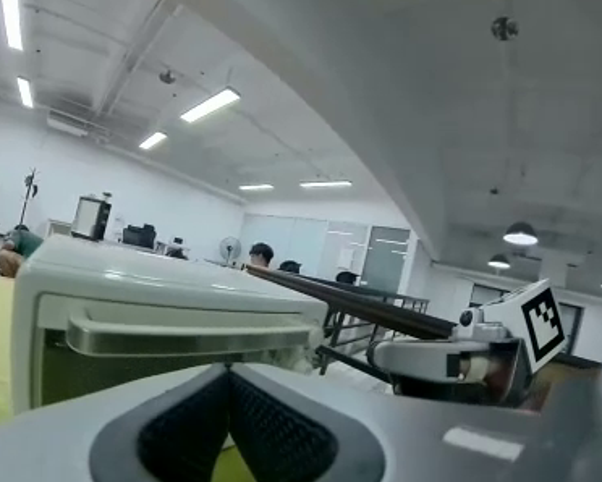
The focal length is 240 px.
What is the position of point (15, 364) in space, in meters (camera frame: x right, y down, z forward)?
(-0.225, 0.108, 0.098)

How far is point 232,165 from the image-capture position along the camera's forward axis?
19.460ft

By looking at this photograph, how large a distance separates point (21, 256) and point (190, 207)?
14.739ft

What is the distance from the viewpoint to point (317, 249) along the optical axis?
610.3 centimetres

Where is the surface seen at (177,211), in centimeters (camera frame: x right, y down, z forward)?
(-305.8, -78.3, 553.8)

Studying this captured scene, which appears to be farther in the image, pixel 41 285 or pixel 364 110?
pixel 364 110

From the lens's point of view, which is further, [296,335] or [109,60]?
[109,60]

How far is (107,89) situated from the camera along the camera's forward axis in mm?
3027

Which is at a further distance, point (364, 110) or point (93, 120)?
point (93, 120)

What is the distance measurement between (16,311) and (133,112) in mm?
5642

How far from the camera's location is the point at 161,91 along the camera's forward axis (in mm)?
3377

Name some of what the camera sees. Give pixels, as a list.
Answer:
- toaster oven [164, 324]

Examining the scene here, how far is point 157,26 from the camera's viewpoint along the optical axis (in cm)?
202.2

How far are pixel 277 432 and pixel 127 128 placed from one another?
634.6 centimetres

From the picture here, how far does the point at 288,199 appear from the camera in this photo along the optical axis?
258.23 inches

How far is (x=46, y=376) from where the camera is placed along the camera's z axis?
0.127 metres

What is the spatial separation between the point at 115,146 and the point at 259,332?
634.0 cm

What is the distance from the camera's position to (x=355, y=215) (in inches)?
242.66
